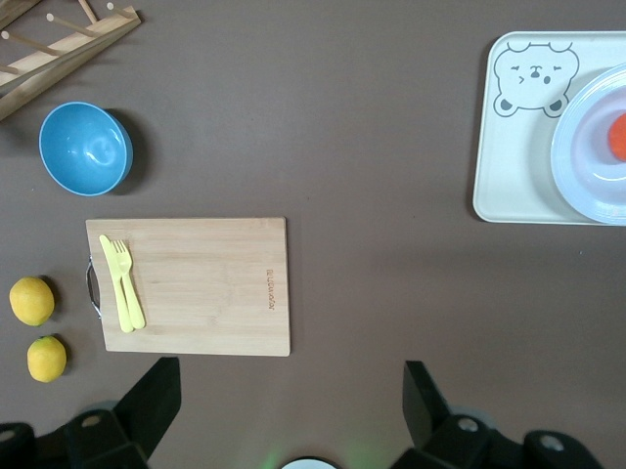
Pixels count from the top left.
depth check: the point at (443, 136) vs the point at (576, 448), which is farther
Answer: The point at (443, 136)
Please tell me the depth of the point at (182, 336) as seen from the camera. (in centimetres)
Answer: 65.1 cm
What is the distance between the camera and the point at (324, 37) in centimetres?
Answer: 54.3 cm
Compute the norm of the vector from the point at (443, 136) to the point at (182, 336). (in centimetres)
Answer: 53.6 cm
